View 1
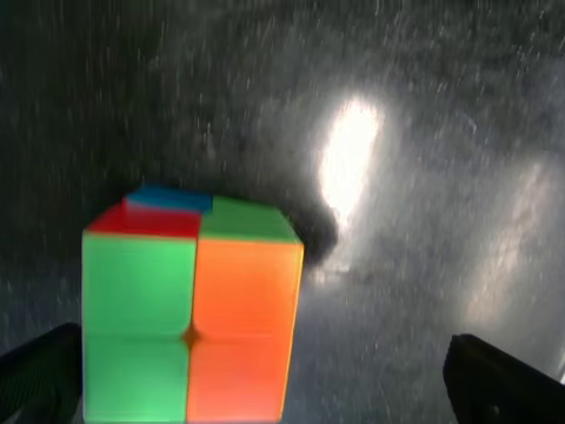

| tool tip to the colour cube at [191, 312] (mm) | 21 |
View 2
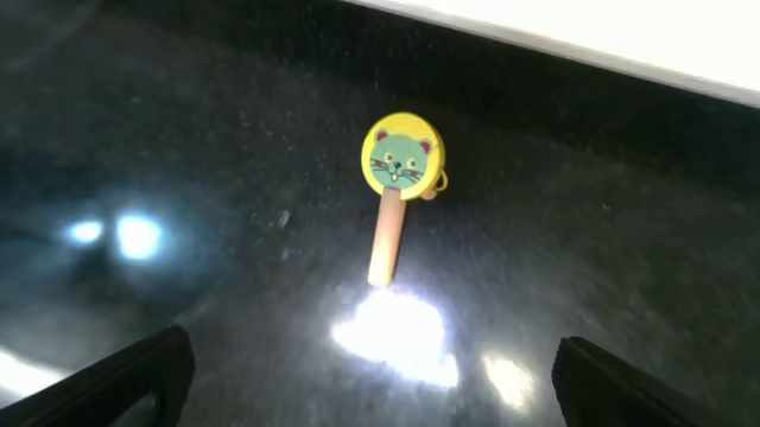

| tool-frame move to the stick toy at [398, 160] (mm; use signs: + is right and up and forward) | [8, 0, 129] |
